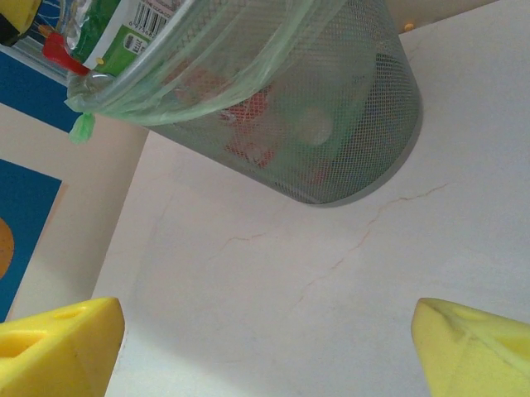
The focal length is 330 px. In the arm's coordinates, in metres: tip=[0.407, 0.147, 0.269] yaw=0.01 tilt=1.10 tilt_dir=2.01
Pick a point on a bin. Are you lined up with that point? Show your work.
Bin: pixel (331, 124)
Spot straight below the gripper: (456, 349)
Offset right in the picture ≈ -0.023 m
Offset up in the picture ≈ 0.154 m
Picture right, in the arm's axes = (cos(yaw), sin(yaw)) = (cos(0.01), sin(0.01)) = (1.000, 0.010)
Picture up, in the arm's axes = (-sin(yaw), cos(yaw)) = (-0.010, 1.000)
Move = offset right * picture right + offset up * picture up = -0.023 * (1.000, 0.010) + 0.154 * (-0.010, 1.000) = (-0.025, 0.154) m
New position = tip + move = (0.407, 0.147) + (-0.025, 0.154) = (0.382, 0.301) m
Length of the move = sqrt((-0.025)^2 + 0.154^2) = 0.156 m
Lined up (within 0.02 m)? 0.156 >= 0.02, so no
